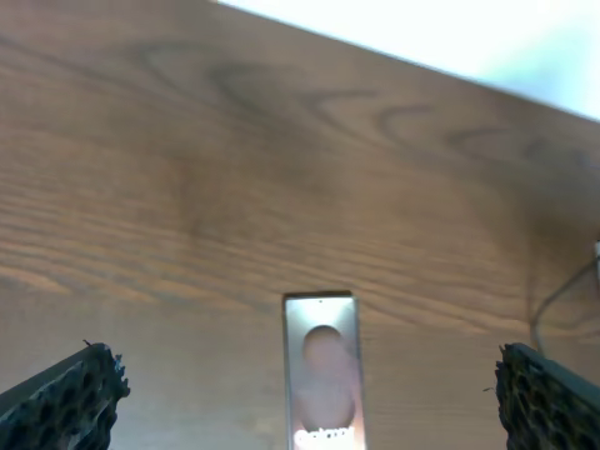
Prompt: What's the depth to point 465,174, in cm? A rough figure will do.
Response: Approx. 53 cm

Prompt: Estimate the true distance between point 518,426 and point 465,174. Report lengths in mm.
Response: Approx. 476 mm

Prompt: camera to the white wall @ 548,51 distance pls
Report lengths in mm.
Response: Approx. 518 mm

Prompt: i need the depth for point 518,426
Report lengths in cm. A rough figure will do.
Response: Approx. 9 cm

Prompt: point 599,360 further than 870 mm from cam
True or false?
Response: False

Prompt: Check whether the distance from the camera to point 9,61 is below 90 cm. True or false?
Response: True

